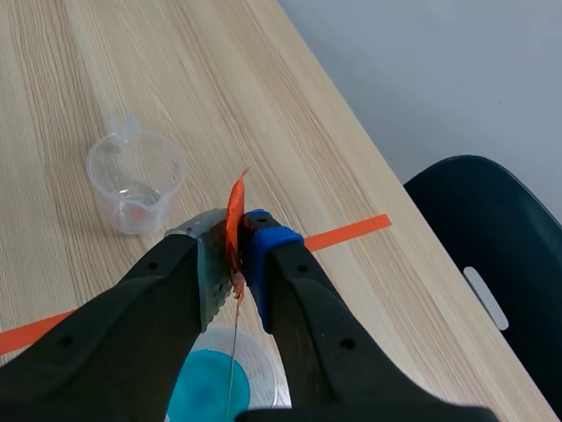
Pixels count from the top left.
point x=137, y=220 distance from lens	39 cm
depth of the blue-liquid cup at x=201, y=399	35 cm
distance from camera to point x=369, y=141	63 cm
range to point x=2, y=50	50 cm
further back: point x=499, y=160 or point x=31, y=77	point x=499, y=160
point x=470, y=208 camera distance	60 cm
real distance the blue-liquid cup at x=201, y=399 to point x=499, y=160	113 cm
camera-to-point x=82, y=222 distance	41 cm
